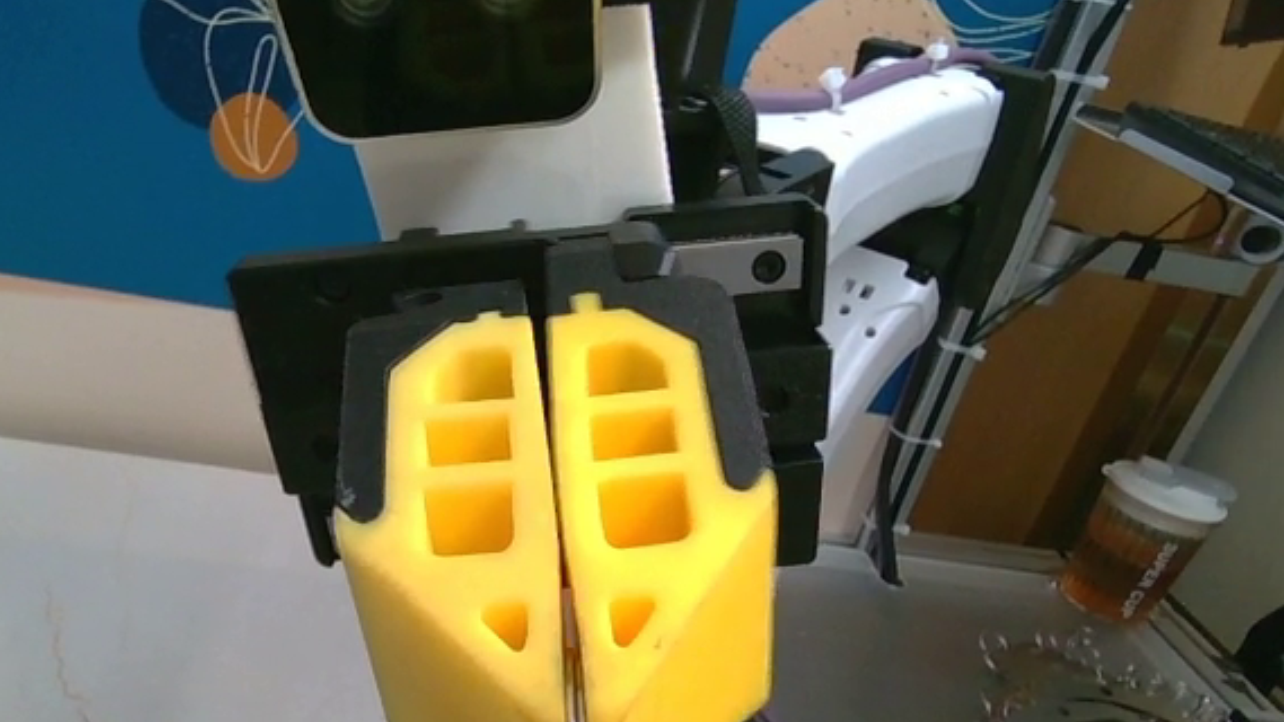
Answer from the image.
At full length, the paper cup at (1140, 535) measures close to 13.7 cm.
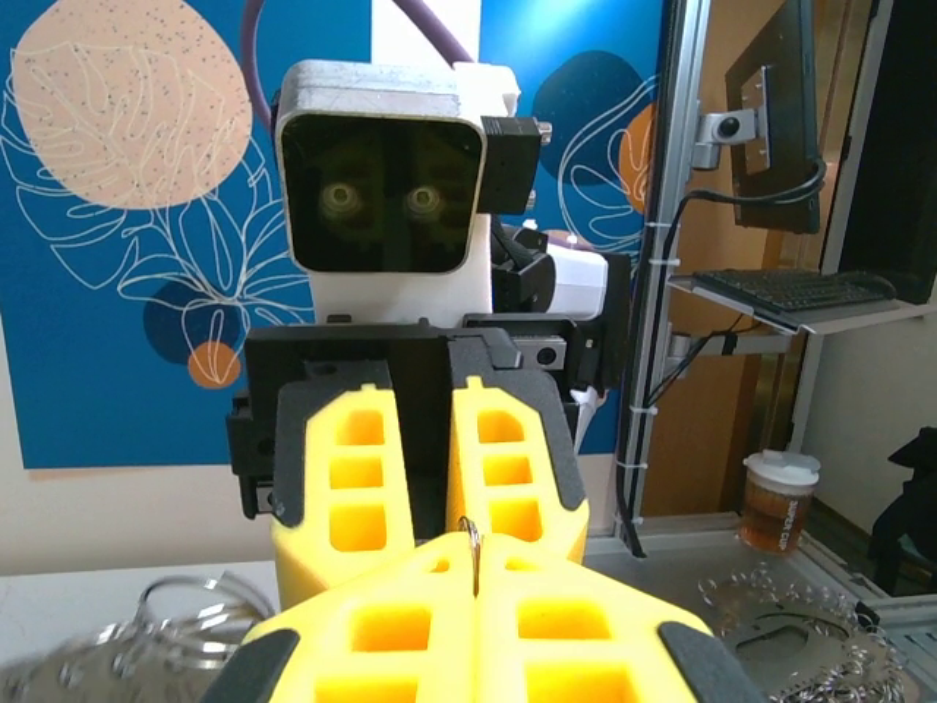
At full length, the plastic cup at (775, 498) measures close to 14.5 cm.
